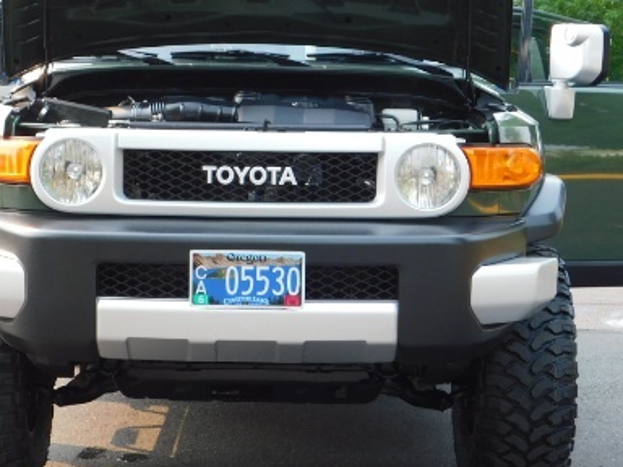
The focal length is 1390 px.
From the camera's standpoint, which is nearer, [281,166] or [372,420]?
[281,166]

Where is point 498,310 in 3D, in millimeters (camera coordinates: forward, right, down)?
(3885, 519, 213)

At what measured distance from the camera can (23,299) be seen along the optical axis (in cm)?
380

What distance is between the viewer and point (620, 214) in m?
5.78

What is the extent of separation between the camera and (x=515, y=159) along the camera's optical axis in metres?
3.99

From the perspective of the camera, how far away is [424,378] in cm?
431

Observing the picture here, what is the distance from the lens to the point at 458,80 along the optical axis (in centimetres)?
482

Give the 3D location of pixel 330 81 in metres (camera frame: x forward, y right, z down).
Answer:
(4.87, 0.07, -0.53)

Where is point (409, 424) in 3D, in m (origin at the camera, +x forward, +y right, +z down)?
(5.56, 0.39, 0.75)

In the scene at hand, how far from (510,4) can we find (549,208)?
861mm

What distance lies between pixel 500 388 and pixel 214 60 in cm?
157

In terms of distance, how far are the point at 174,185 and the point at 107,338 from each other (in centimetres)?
48

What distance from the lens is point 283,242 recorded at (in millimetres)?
3798

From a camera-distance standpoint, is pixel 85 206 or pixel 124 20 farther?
pixel 124 20

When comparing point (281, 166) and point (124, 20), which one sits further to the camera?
point (124, 20)

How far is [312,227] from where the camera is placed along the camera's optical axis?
12.7ft

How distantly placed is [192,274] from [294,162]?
0.44 meters

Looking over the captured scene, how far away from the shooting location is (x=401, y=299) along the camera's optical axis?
3817 millimetres

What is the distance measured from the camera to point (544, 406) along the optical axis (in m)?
4.16

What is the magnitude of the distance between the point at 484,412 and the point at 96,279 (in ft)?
4.08

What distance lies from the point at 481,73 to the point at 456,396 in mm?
1171
